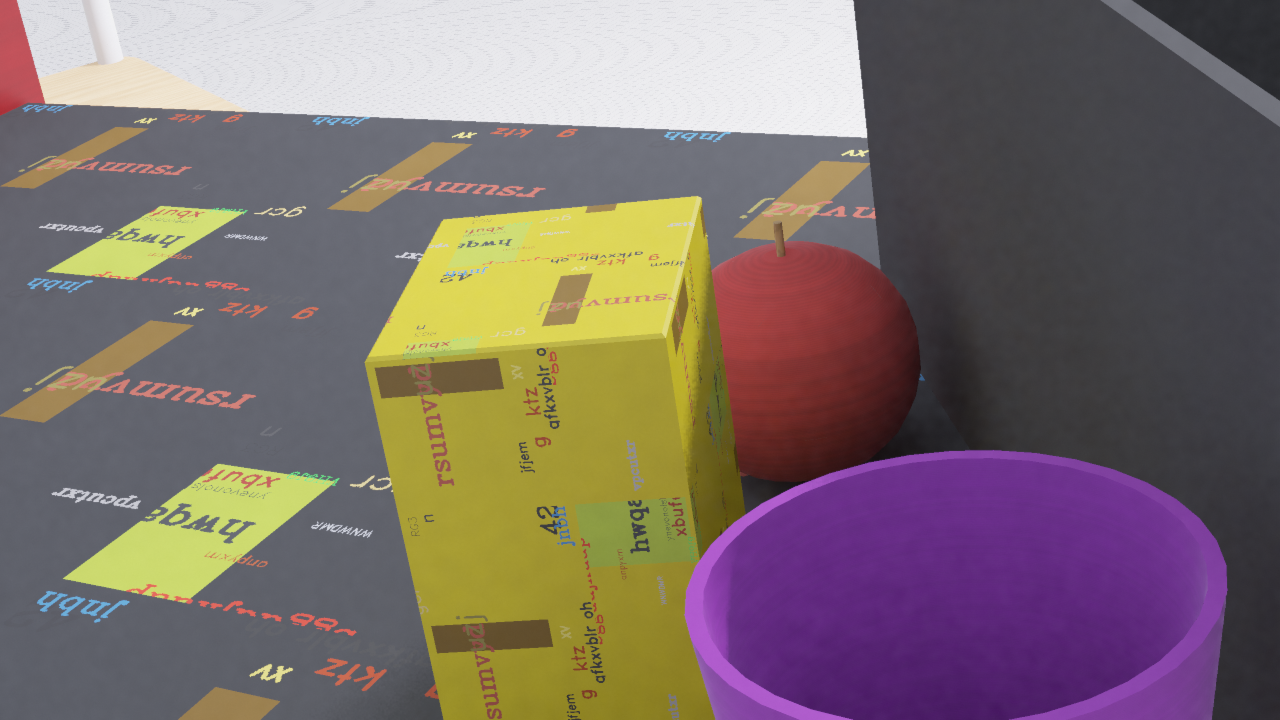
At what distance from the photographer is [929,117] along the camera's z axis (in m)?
0.577

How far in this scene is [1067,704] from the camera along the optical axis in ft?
1.258

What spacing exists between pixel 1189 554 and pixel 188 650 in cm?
31.4

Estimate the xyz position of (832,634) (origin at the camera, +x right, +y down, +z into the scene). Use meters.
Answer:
(0.036, 0.051, 0.382)

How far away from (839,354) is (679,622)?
145mm

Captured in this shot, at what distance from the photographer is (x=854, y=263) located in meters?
0.585

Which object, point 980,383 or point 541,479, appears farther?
point 980,383

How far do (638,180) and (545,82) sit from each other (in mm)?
2722

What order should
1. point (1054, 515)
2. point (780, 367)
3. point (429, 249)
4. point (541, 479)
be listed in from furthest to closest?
point (780, 367), point (429, 249), point (541, 479), point (1054, 515)

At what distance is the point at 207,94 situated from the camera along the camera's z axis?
6.855ft

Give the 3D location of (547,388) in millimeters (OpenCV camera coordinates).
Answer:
(-19, 6, 419)

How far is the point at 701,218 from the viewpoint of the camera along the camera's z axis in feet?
1.564

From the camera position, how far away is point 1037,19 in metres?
0.457

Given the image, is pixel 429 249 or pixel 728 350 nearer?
pixel 429 249

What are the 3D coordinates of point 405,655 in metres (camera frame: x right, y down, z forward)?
(-0.062, 0.079, 0.548)

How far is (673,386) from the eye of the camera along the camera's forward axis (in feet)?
1.364

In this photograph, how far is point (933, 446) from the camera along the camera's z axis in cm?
61.1

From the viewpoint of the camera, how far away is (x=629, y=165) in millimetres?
874

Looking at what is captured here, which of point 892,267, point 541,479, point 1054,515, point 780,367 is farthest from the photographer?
point 892,267

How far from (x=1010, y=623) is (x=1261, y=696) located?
54 mm

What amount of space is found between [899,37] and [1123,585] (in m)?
0.266

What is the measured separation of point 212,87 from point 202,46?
0.315 meters

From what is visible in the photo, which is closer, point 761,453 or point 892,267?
point 761,453
